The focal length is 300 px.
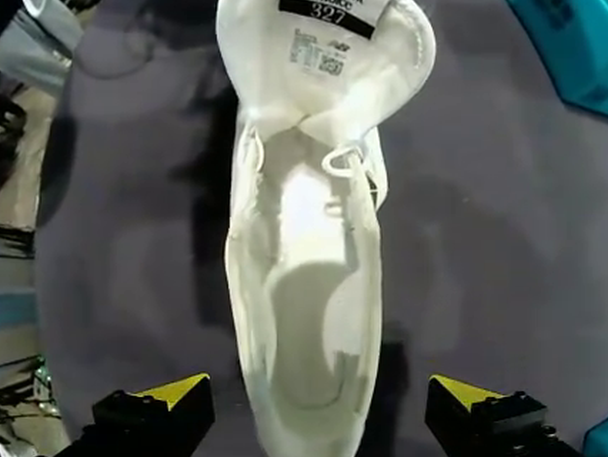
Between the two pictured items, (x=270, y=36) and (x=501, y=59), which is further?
(x=501, y=59)

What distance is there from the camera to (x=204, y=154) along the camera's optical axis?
250 millimetres

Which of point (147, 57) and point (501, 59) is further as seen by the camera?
point (147, 57)

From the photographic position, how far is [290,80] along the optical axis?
0.424 feet

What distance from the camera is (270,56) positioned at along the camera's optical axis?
10.9 centimetres

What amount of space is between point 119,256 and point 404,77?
0.264 metres

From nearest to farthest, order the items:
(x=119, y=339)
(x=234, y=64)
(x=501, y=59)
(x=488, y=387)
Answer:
(x=234, y=64) → (x=488, y=387) → (x=119, y=339) → (x=501, y=59)

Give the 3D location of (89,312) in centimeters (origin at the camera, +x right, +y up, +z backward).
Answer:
(-21.6, -7.4, -23.5)

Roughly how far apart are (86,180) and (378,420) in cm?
36.7

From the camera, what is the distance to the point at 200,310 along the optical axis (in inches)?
8.96

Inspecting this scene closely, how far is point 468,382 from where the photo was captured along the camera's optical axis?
0.202 m

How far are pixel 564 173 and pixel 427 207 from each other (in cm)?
17.8

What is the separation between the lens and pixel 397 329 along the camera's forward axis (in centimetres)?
21.5

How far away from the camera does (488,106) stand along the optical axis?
0.241m

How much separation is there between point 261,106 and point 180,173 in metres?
0.153

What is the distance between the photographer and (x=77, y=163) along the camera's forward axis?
26.4 cm

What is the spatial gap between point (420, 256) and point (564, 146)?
22.7 cm

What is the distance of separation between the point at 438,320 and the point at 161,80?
0.354 meters

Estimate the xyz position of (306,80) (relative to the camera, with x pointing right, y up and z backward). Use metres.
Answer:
(0.000, 0.070, -0.129)

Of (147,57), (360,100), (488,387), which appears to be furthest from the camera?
(147,57)

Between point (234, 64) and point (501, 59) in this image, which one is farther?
point (501, 59)

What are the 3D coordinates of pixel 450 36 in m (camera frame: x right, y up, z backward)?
(0.156, 0.223, -0.258)

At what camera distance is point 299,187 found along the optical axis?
22.1cm
